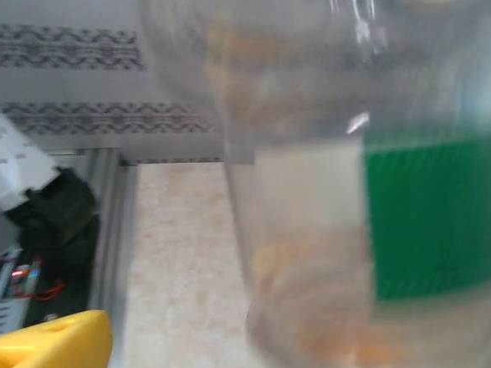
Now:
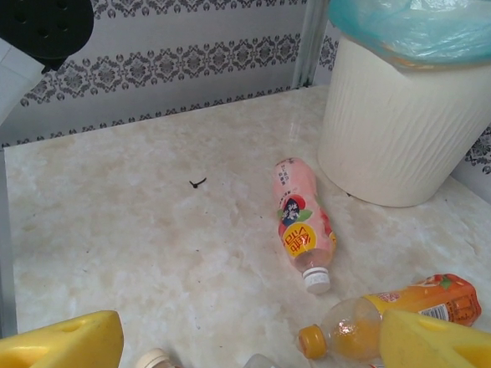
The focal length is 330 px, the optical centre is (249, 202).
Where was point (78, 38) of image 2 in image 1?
moved
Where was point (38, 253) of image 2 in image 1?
[151, 260]
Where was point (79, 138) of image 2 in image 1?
[198, 167]
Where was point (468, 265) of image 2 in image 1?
out of view
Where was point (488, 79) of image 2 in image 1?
out of view
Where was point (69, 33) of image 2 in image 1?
moved
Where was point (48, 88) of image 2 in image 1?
[184, 121]
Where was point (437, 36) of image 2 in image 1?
out of view
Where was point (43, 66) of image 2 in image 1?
moved
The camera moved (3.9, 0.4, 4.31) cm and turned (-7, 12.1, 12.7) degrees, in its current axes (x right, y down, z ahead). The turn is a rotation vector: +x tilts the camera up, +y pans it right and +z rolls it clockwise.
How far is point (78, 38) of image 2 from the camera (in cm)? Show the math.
Match in image 1: it moved, so can't triangulate
Depth by eye ~ 23.1 cm
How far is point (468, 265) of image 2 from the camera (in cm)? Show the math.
Match in image 1: out of view, so can't triangulate
Depth by eye ~ 46.5 cm
